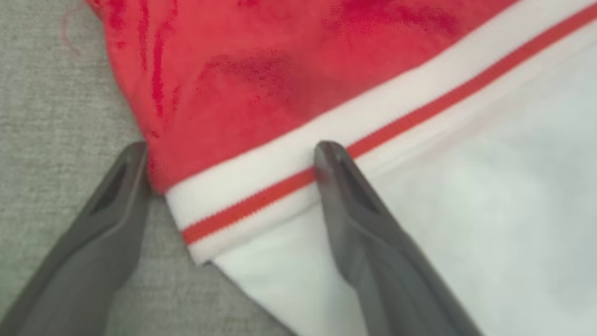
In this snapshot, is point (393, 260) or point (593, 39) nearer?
point (393, 260)

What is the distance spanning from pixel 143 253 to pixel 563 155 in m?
0.09

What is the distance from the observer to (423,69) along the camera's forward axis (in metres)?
0.11

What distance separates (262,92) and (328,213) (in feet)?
0.12

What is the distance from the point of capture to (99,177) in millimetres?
97

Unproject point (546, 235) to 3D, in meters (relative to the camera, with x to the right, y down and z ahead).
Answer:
(0.052, 0.014, 0.098)

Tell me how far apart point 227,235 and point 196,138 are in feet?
0.08

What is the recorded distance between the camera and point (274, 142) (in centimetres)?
10.2

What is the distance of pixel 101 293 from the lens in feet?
0.24

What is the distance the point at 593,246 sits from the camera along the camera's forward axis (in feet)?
0.32

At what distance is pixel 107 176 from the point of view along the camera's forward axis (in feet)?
0.28

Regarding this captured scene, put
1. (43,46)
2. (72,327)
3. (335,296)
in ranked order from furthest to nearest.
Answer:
(43,46) > (335,296) > (72,327)

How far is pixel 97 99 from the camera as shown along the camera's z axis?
106mm

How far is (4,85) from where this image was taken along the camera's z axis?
0.10 m

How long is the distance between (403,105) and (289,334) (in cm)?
5.7

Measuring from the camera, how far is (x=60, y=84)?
106mm

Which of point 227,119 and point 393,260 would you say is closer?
point 393,260

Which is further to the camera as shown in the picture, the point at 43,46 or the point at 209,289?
the point at 43,46

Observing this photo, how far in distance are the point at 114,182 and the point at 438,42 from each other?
8.4 centimetres

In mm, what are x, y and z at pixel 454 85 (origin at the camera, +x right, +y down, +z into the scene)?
(37, -20, 106)

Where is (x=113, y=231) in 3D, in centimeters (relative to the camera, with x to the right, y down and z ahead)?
(-3.3, 1.2, 7.5)

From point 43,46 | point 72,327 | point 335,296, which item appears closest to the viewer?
point 72,327

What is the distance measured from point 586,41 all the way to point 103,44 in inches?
4.83
